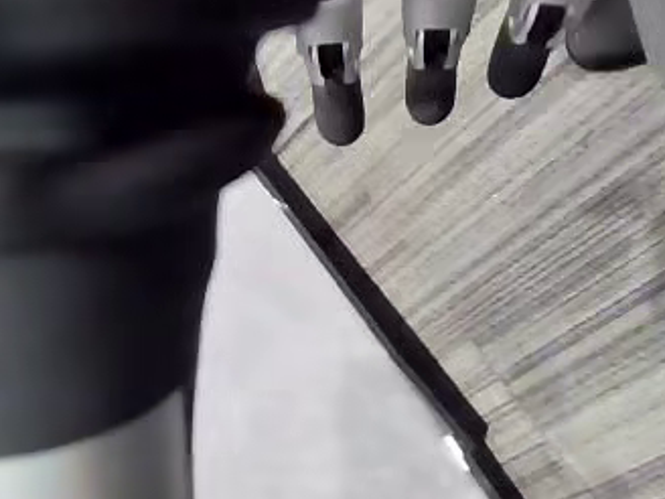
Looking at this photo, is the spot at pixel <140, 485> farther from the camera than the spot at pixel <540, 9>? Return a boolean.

False

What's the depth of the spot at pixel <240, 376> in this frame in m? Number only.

0.543

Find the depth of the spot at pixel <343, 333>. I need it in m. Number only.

0.696

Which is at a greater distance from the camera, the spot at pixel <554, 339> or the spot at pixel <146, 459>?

spot at pixel <554, 339>

